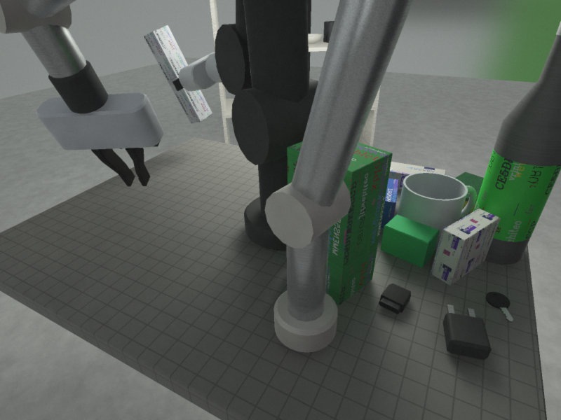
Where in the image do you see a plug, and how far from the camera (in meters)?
(395, 298), 0.419 meters

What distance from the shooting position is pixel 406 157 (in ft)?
7.45

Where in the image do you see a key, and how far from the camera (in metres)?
(499, 303), 0.423 metres

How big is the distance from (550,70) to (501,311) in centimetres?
27.7

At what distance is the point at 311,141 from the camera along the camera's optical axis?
256mm

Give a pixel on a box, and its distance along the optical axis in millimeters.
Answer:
[171,70], 730 millimeters

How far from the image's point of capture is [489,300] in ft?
1.40

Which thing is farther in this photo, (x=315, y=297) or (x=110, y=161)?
(x=110, y=161)

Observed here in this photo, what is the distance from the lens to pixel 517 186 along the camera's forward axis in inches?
16.84

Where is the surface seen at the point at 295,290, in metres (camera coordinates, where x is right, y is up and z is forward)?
(0.015, -0.081, 0.347)

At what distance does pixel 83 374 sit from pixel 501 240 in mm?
1114

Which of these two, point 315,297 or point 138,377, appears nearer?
point 315,297

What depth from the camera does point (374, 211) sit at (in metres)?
0.39

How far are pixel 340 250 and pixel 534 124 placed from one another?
10.29 inches

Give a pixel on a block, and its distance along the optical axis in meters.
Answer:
[409,240], 0.476 meters

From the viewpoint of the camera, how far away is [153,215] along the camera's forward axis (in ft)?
2.00

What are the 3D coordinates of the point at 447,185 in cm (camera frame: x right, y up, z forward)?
(25.7, 3.7, 53.6)

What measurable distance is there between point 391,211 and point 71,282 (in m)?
0.47

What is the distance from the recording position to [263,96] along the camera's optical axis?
1.381 ft

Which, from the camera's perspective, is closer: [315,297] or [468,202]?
[315,297]

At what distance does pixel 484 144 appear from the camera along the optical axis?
2.44 m
